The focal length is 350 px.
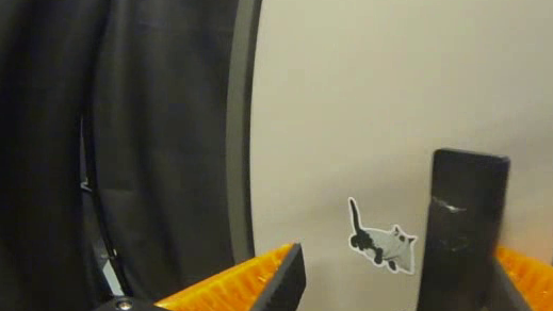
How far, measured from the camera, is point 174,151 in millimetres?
622

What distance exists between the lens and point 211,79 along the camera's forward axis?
0.578m

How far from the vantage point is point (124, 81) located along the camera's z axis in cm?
57.7

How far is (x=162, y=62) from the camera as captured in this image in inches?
22.75

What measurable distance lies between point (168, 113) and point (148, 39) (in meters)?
0.154

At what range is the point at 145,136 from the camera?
0.613m

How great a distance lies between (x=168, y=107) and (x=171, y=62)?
89mm

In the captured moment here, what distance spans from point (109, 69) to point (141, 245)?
1.282 feet

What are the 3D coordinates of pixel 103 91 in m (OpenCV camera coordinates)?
(-0.332, -0.113, 0.573)

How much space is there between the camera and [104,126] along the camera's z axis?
59.0cm

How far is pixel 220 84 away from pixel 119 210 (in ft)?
1.159

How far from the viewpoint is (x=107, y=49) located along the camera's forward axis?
55.5 cm

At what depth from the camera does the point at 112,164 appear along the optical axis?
2.003ft

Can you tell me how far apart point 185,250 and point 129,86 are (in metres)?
0.374

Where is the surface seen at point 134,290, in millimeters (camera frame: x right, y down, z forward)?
(-360, 363, 704)

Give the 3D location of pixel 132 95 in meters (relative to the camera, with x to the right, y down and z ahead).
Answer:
(-0.273, -0.109, 0.587)

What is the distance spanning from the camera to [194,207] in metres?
0.649
